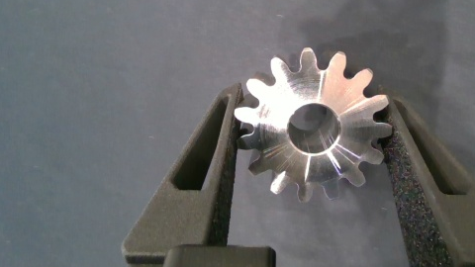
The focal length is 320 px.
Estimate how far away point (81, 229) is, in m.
0.21
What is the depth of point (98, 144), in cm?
19.4
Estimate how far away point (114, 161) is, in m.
0.19
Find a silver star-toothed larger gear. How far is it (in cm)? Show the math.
Pixel: (311, 155)
Opposite edges: (302, 51), (324, 191)
Apparent span = √((324 - 302)² + (191 - 51)²) = 142 px
Actual span ≈ 4.7 cm
Distance from the camera = focal length × actual span / apparent span = 320 × 4.7 / 142 = 10.6 cm
